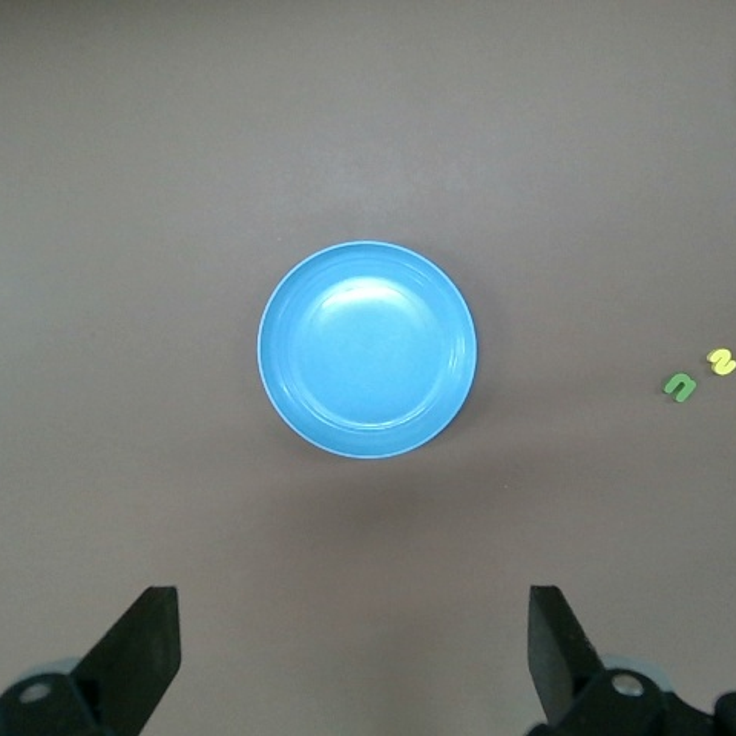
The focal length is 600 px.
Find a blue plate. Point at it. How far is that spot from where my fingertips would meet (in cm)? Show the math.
Where the fingertips would meet: at (355, 599), depth ≈ 16.4 cm
Blue plate: at (365, 333), depth ≈ 55.0 cm
Forward = object depth − fingertip depth = 55.0 − 16.4 = 38.6 cm
Right of the fingertips ≈ -1.5 cm
Down from the fingertips ≈ -10.1 cm
Total distance = √(forward² + right² + down²) = √(38.6² + (-1.5)² + (-10.1)²) = 39.9 cm
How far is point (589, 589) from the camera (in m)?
0.591
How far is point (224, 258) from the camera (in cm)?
54.7
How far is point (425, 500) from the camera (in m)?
0.579
